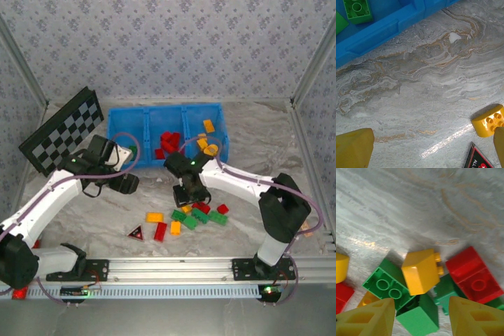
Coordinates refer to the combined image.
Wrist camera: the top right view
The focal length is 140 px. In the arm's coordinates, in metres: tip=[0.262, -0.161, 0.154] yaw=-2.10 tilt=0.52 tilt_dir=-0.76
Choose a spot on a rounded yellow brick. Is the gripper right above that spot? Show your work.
Rounded yellow brick: pixel (491, 120)
Where the gripper would land: (422, 109)
Gap right in the image ~ 0.112 m
Gap up in the image ~ -0.019 m
Image right, in the arm's axes = (cos(yaw), sin(yaw)) = (cos(-2.10), sin(-2.10)) = (-0.505, -0.863)
Image up, in the arm's axes = (-sin(yaw), cos(yaw)) = (0.863, -0.505)
Move = gap right * image right + gap up * image up = 0.112 * (-0.505, -0.863) + (-0.019) * (0.863, -0.505) = (-0.073, -0.087) m
Target = tip + move = (0.262, -0.161) + (-0.073, -0.087) = (0.189, -0.248) m
Distance to move = sqrt((-0.073)**2 + (-0.087)**2) = 0.114 m
Lined up (within 0.02 m)? 0.114 >= 0.02, so no
